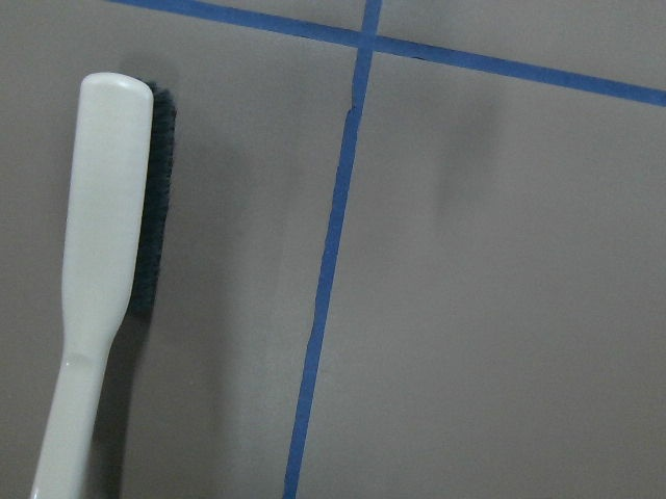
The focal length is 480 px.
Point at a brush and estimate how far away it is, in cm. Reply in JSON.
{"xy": [123, 142], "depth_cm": 27.3}
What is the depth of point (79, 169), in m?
0.28
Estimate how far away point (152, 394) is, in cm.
33.7
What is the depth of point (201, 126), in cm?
31.7
